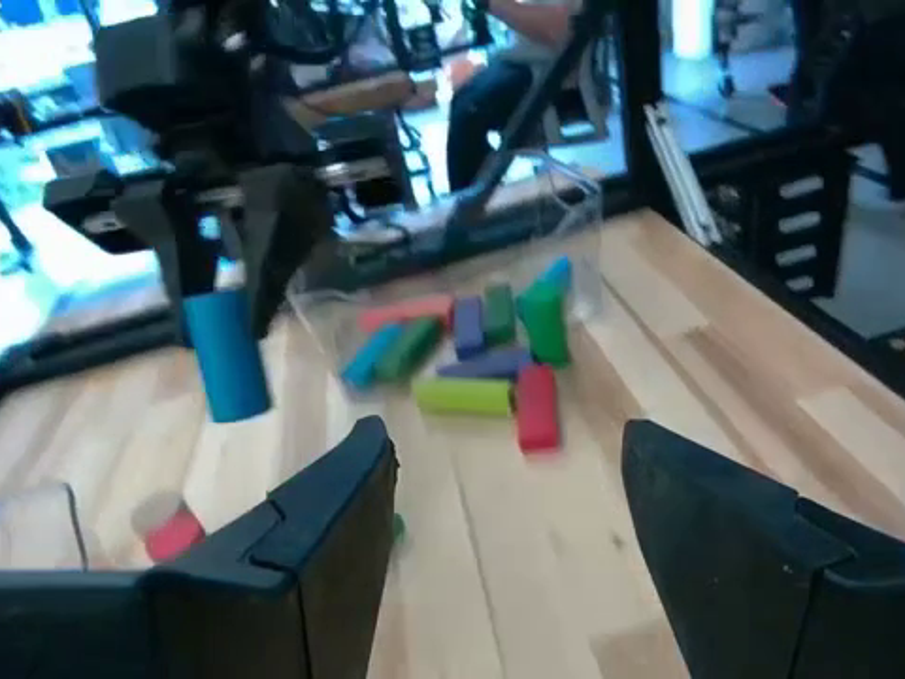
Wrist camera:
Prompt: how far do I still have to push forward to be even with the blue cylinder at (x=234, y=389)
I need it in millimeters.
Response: 165 millimeters.

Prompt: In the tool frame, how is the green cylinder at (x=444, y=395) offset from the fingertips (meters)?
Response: Left: 0.018 meters; down: 0.129 meters; forward: 0.307 meters.

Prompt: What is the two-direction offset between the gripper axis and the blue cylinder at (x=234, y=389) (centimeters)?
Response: Left: 11.3 centimeters; down: 6.2 centimeters.

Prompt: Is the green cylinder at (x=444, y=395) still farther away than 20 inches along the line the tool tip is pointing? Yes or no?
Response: No.

